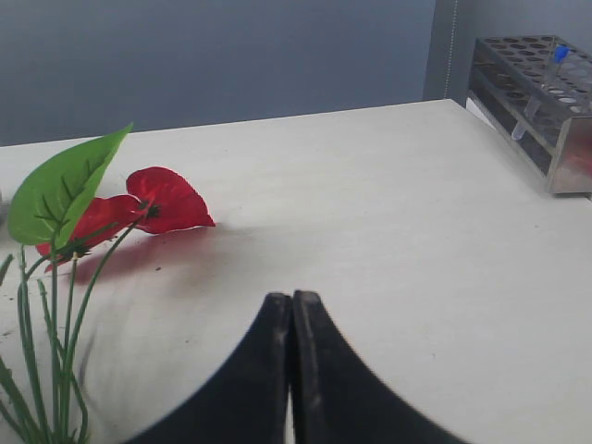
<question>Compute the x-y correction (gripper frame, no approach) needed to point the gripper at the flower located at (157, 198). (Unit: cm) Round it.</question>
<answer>Move the gripper 11 cm to the left and 6 cm down.</answer>
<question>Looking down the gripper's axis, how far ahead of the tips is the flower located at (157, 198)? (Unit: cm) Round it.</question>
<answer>27 cm from the fingertips.</answer>
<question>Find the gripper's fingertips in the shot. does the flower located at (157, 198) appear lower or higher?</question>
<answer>The flower located at (157, 198) is higher in the shot.</answer>
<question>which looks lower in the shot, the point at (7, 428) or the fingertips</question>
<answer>In the shot, the point at (7, 428) appears lower than the fingertips.</answer>
